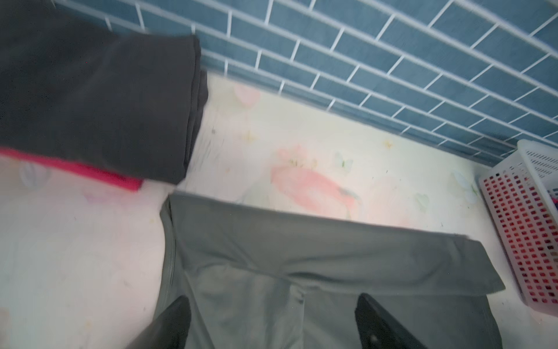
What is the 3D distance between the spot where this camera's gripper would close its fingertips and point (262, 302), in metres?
0.196

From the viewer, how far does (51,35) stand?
0.841 feet

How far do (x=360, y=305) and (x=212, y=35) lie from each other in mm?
426

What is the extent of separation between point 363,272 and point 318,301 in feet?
0.314

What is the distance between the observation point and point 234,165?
33.0cm

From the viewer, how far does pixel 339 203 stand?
1.208ft

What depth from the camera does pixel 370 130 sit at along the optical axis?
47.4 centimetres

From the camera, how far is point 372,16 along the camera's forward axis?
0.310 m

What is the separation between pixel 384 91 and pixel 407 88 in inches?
1.80

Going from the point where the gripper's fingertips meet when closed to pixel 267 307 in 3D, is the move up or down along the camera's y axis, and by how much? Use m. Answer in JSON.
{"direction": "down", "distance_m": 0.099}

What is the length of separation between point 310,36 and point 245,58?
0.125 meters

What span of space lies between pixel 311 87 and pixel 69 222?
45.0 centimetres

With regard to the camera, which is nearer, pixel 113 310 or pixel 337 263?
pixel 113 310

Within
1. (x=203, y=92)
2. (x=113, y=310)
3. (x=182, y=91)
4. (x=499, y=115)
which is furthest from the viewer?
(x=499, y=115)

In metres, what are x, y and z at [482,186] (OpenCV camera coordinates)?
(0.538, -0.008, 0.496)

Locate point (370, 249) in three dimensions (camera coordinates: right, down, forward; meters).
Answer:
(0.177, 0.101, 0.347)

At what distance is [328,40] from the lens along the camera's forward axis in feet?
1.132

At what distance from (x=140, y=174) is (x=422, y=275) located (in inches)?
19.53

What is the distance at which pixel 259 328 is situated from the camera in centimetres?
25.5

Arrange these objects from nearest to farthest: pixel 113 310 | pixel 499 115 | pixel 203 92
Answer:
pixel 113 310 < pixel 203 92 < pixel 499 115

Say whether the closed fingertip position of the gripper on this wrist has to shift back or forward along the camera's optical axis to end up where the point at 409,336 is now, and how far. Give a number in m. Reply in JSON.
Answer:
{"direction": "back", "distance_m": 0.029}

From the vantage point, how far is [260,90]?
42.5cm

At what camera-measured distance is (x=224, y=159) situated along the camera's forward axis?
329mm

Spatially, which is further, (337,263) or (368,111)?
(368,111)

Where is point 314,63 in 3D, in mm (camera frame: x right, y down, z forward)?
(83, -229, 380)

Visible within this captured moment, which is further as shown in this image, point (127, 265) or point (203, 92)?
point (203, 92)

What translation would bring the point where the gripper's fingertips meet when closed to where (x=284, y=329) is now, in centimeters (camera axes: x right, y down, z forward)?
(1.8, 12.3, 16.7)
